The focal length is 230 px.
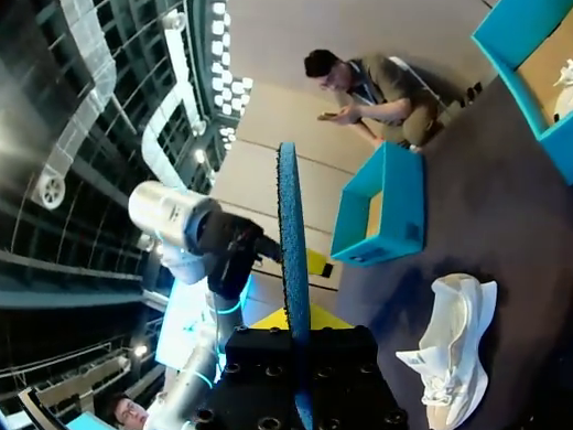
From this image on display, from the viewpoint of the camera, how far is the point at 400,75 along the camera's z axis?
3.286 ft

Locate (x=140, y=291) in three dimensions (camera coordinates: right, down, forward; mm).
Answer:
(-4414, 2243, 5693)

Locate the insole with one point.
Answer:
(292, 235)

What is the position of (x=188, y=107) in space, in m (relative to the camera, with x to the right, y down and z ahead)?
(-2.717, -2.942, 5.508)

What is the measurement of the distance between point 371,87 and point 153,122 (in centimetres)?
519.4

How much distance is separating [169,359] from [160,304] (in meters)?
5.516

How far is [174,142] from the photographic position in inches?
227.16

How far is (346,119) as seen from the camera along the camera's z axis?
1106 millimetres

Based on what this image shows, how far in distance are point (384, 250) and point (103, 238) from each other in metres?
6.235

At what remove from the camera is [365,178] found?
81.1 cm

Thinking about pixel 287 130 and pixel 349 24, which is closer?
pixel 349 24

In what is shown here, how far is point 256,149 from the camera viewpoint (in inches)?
103.49

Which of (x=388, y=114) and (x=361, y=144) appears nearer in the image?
(x=388, y=114)

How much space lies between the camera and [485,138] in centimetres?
35.2

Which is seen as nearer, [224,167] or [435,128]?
[435,128]

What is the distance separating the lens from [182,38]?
377.9cm

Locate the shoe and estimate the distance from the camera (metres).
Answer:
[452, 351], 0.211 metres

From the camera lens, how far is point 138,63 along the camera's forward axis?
10.781 feet

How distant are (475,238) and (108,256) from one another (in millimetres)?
6861
